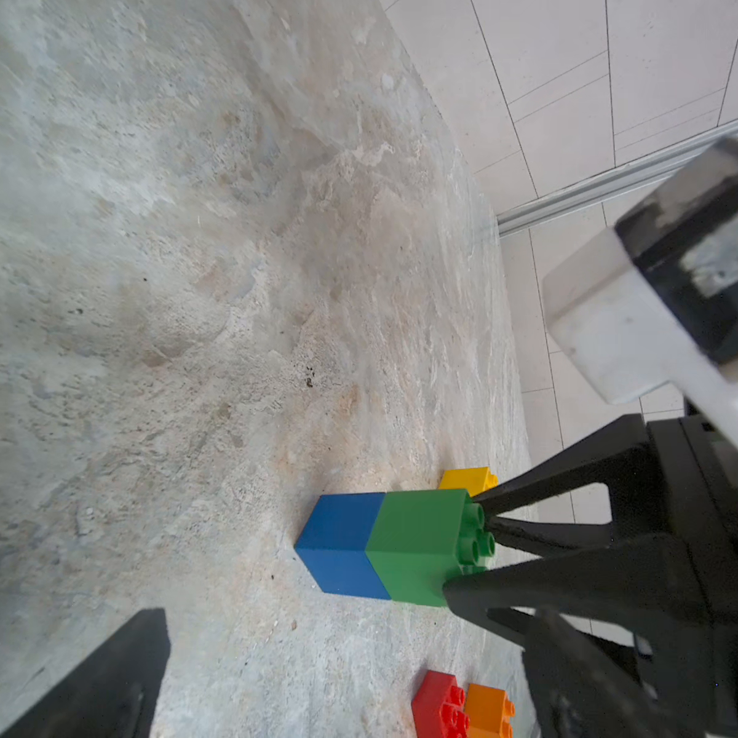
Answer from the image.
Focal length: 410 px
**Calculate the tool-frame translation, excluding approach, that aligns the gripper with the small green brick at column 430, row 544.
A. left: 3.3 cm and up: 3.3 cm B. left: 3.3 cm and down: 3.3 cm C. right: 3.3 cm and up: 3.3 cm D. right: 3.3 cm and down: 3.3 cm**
D

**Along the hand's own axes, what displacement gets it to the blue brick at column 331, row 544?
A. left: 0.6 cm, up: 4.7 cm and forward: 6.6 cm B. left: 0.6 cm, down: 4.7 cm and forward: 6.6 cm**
B

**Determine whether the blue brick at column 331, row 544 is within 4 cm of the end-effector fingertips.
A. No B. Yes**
A

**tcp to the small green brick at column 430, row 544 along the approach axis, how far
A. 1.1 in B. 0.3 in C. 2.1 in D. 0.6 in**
C

